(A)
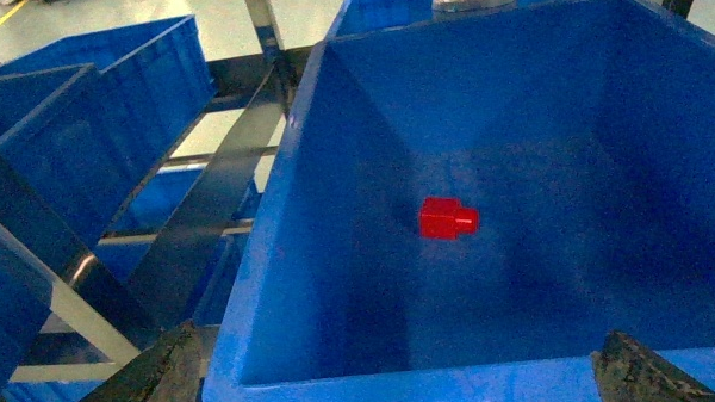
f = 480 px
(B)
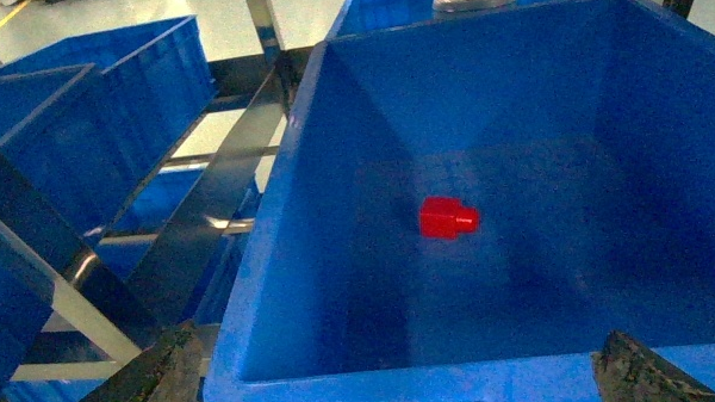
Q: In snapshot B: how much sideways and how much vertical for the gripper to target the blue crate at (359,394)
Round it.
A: 0 inches to the left and 3 inches down.
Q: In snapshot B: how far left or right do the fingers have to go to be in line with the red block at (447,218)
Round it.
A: 3 inches to the right.
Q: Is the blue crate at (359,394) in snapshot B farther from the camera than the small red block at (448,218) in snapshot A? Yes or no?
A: No.
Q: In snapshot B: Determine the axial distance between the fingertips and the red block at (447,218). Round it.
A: 14 inches.
